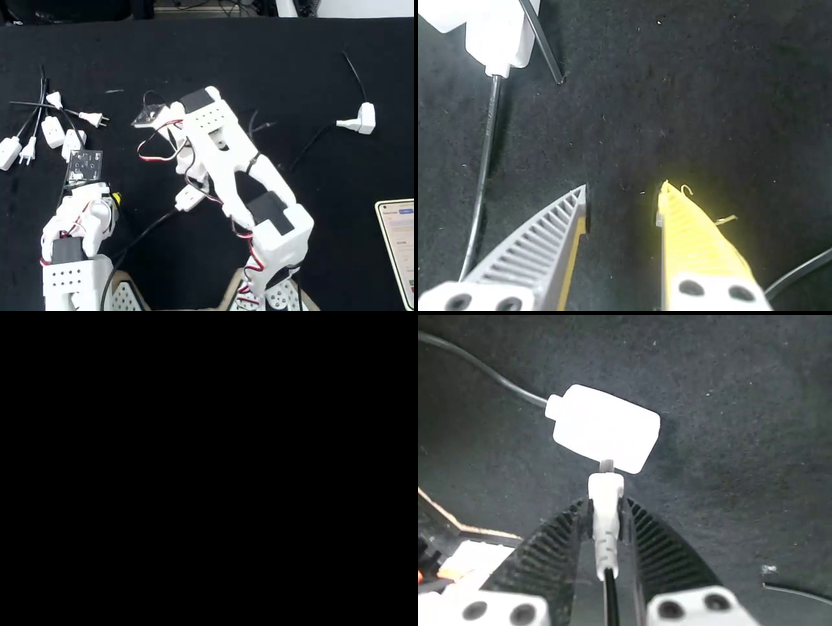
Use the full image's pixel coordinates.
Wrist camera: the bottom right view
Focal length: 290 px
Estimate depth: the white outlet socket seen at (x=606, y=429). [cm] About 14.5 centimetres.
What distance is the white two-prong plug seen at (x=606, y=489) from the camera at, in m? About 0.130 metres.
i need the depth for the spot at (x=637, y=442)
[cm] About 14.6 centimetres.
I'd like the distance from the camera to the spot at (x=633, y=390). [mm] About 147 millimetres.
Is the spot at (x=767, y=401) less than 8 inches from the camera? Yes.
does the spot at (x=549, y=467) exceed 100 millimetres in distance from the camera Yes.
